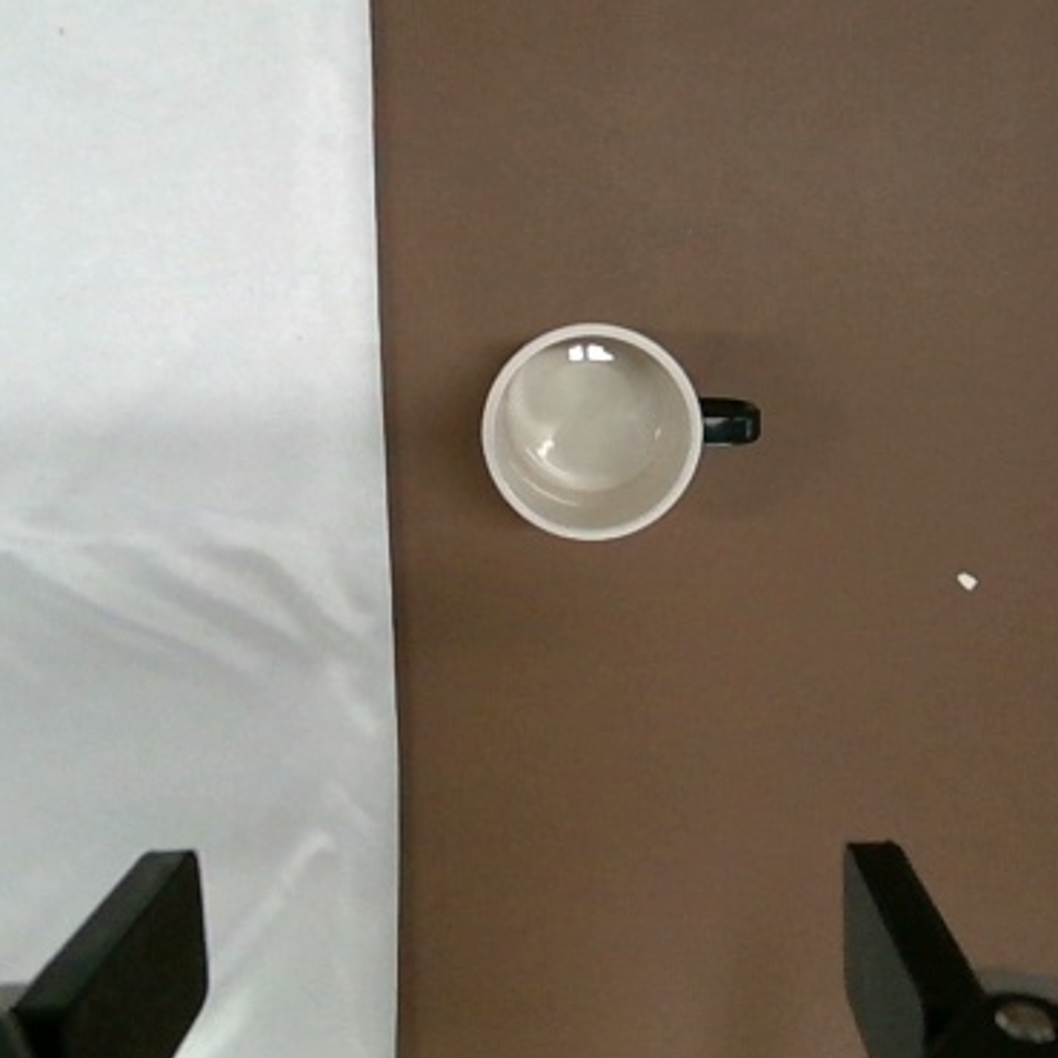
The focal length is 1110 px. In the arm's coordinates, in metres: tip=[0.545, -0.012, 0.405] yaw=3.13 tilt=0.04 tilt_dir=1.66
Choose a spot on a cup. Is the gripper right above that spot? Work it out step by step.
Cup: pixel (601, 427)
Spot straight below the gripper: (566, 458)
Offset right in the picture ≈ 0.018 m
Offset up in the picture ≈ 0.016 m
Picture right, in the arm's axes = (cos(yaw), sin(yaw)) = (cos(3.13), sin(3.13)) = (-1.000, 0.012)
Picture up, in the arm's axes = (-sin(yaw), cos(yaw)) = (-0.012, -1.000)
Move = offset right · picture right + offset up · picture up = 0.018 · (-1.000, 0.012) + 0.016 · (-0.012, -1.000) = (-0.018, -0.016) m
Goal = tip + move = (0.545, -0.012) + (-0.018, -0.016) = (0.527, -0.028) m
Distance to move = √((-0.018)² + (-0.016)²) = 0.024 m
Lined up (within 0.02 m)? 0.024 ≥ 0.02, so no
